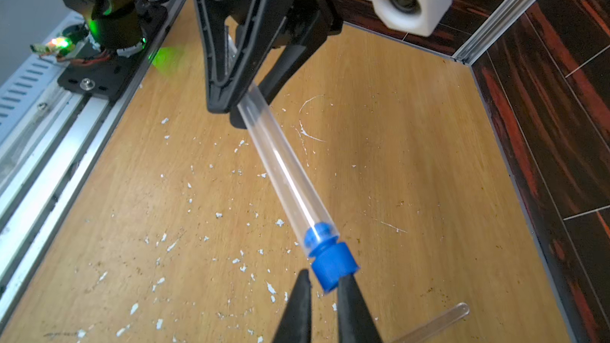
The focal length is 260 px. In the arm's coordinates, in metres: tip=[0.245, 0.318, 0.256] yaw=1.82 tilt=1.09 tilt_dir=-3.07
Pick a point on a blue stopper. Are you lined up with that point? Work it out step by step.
Blue stopper: pixel (334, 264)
Going straight down, the gripper lands at: (316, 282)
Error right in the image ~ 0.005 m
Error up in the image ~ 0.005 m
Image right, in the arm's axes = (cos(yaw), sin(yaw)) = (cos(1.82), sin(1.82)) = (-0.247, 0.969)
Image up, in the arm's axes = (-sin(yaw), cos(yaw)) = (-0.969, -0.247)
Move = error right * image right + error up * image up = 0.005 * (-0.247, 0.969) + 0.005 * (-0.969, -0.247) = (-0.006, 0.004) m
Target = tip + move = (0.245, 0.318) + (-0.006, 0.004) = (0.239, 0.322) m
Length of the move = sqrt((-0.006)**2 + 0.004**2) = 0.007 m
Lined up (within 0.02 m)? 0.007 < 0.02, so yes
